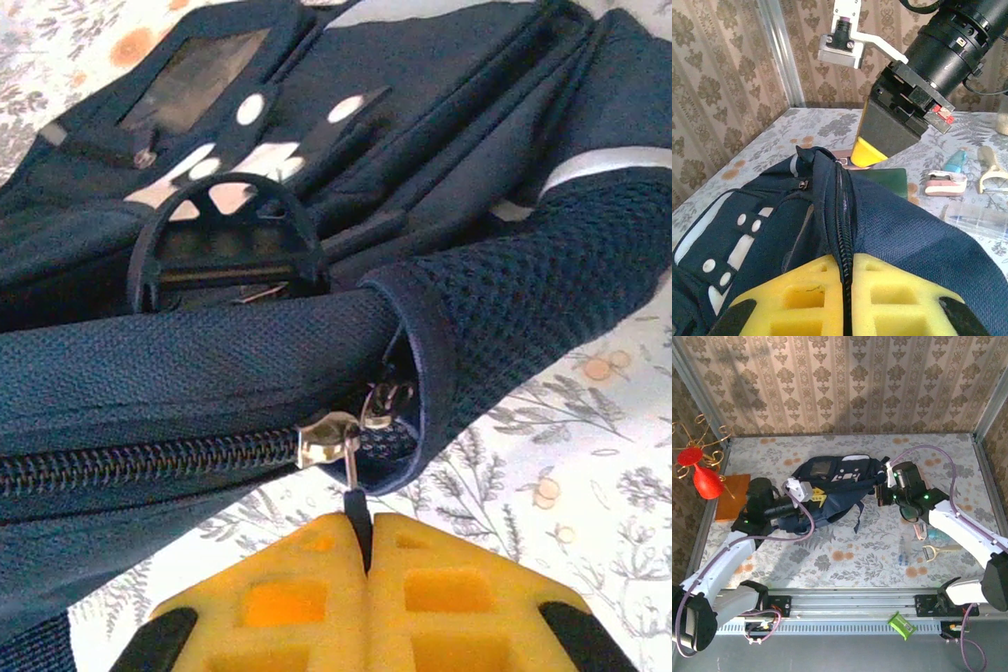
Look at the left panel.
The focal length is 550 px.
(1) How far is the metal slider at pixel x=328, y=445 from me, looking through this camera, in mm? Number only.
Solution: 92
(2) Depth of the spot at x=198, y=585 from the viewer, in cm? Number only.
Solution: 6.9
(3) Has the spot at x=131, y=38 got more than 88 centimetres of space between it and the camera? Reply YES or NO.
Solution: NO.
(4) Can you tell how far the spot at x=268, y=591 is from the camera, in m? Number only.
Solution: 0.071
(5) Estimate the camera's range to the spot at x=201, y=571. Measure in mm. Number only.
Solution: 283
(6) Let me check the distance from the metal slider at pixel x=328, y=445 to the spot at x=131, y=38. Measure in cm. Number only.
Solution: 48.0
